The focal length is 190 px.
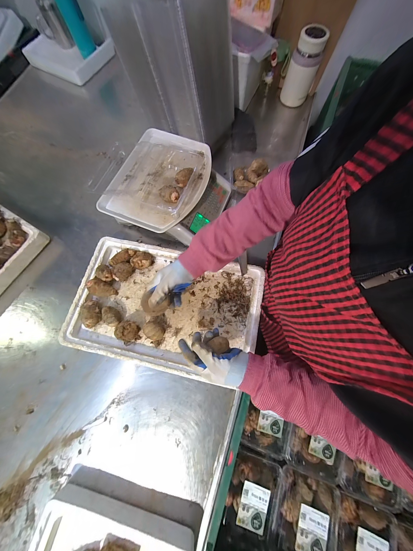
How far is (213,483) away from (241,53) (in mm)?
1128

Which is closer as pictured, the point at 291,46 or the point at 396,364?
the point at 396,364

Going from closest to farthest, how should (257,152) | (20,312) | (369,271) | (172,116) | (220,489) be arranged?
(369,271) < (220,489) < (20,312) < (172,116) < (257,152)

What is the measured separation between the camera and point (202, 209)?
546mm

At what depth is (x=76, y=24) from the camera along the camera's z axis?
0.814 m

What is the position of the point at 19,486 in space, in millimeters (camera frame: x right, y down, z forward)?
(-416, 469, 421)

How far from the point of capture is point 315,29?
0.576 meters

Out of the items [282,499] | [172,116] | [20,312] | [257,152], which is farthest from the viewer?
[257,152]

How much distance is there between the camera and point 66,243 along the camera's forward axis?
1.972ft

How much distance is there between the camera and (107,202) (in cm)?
48.3

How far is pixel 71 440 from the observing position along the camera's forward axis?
0.442 meters

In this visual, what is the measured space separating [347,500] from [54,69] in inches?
71.15

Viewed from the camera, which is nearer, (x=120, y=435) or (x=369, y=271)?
(x=369, y=271)

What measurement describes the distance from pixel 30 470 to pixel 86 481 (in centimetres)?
13.3

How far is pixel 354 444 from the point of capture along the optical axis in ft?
0.889

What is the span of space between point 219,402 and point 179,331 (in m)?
0.191

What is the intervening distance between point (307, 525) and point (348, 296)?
59.6 centimetres

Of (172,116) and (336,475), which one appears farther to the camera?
(172,116)

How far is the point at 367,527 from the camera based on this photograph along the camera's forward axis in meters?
0.434

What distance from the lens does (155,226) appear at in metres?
0.469

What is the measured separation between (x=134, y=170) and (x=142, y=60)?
11.82 inches

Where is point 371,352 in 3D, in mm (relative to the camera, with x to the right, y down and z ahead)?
(156, 73, 179)

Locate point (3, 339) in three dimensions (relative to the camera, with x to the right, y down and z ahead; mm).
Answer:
(-551, 174, 514)
